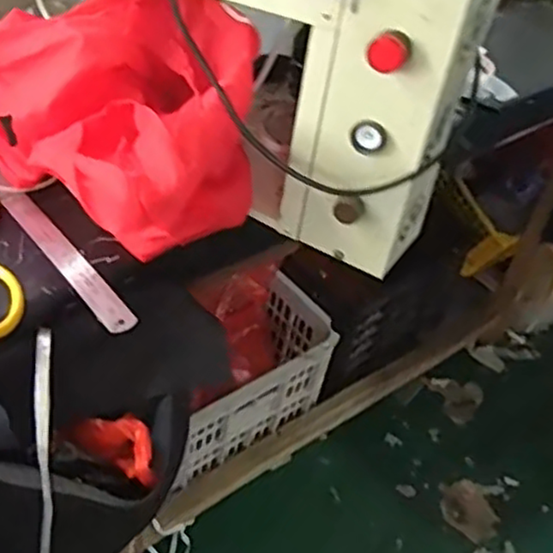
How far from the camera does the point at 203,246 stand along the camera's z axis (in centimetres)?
65.4

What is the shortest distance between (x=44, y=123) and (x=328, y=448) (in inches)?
35.90

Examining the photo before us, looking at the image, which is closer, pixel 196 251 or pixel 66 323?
pixel 66 323

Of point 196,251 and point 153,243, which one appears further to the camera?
point 196,251

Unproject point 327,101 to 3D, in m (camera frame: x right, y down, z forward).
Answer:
(0.040, -0.144, 0.554)

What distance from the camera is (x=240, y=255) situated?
69.9 centimetres

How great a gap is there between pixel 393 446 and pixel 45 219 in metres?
0.90

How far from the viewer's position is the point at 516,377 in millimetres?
1521

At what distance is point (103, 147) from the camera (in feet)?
1.90

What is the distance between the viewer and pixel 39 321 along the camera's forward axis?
57.3 centimetres

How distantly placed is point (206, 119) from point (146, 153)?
0.193ft

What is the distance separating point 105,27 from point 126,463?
388mm

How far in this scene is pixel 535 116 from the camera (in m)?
0.98

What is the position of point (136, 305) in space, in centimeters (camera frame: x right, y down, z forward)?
(-13.2, 2.6, 62.8)

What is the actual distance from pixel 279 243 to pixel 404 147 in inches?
8.55

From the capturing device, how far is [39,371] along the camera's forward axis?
544 millimetres

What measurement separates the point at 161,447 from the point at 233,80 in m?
0.33

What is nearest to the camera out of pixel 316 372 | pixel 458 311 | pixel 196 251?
pixel 196 251

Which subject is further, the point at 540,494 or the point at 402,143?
the point at 540,494

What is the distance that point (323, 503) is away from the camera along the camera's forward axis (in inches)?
49.18

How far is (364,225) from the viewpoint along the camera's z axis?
60.8 centimetres

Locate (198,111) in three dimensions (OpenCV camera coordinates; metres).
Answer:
(-0.067, -0.141, 0.561)

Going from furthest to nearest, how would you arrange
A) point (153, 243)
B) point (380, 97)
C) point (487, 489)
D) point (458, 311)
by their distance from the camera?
point (458, 311) > point (487, 489) > point (153, 243) > point (380, 97)
